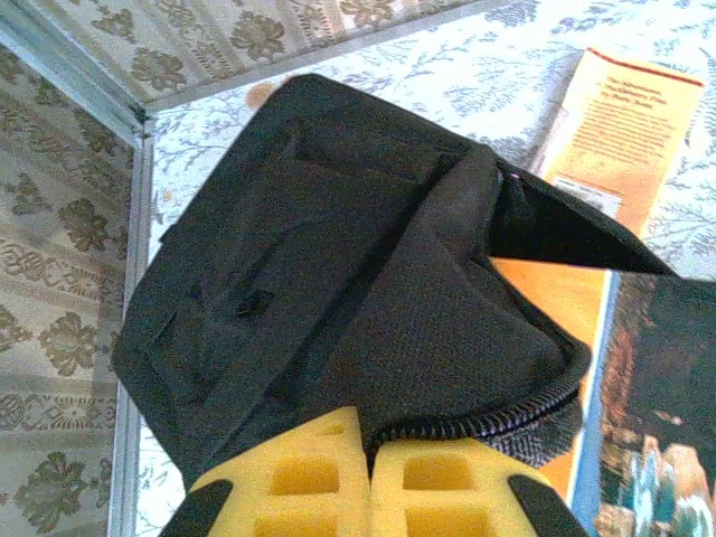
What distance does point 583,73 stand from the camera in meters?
0.40

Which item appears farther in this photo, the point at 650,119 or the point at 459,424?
the point at 650,119

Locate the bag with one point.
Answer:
[337, 257]

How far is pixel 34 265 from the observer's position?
1.433ft

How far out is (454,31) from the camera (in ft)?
1.61

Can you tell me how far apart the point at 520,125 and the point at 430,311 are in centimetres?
39.3

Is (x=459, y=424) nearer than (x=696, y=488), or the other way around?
(x=459, y=424)

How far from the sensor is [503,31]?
0.47 meters

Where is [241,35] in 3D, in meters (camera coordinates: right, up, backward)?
(-0.147, 0.285, -0.527)

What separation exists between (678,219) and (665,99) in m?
0.11

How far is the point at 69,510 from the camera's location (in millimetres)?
420

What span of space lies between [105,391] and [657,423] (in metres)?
0.52

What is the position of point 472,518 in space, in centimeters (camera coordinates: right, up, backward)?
(1.5, -3.4, -5.9)

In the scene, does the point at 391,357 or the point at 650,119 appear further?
the point at 650,119

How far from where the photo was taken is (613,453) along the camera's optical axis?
17.0 centimetres

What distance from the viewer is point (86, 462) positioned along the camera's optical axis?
1.468 feet

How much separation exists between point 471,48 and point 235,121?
286 millimetres

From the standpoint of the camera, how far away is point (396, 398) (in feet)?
0.27
